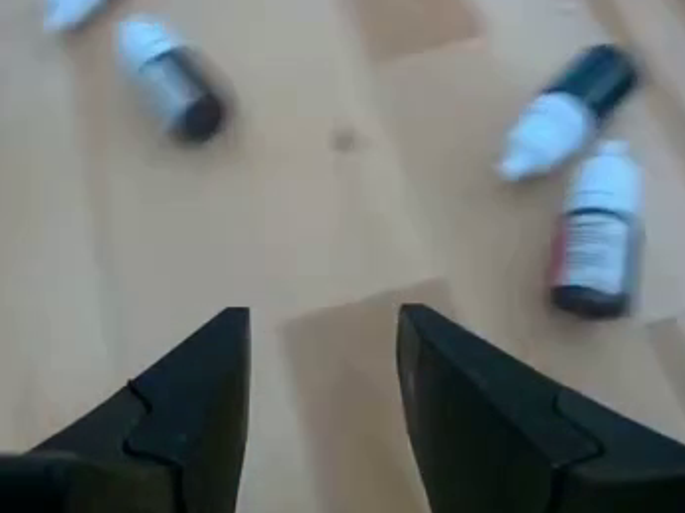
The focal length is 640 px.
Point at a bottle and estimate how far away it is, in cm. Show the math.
Pixel: (575, 103)
Edge pixels: (504, 177), (627, 54)
Size in pixels = √((627 - 504)² + (177 - 54)²) = 174 px
True size ≈ 5.0 cm
Depth = focal length × true size / size in pixels = 640 × 5.0 / 174 = 18.4 cm
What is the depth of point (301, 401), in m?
0.16
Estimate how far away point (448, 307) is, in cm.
16.9
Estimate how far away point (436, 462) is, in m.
0.09
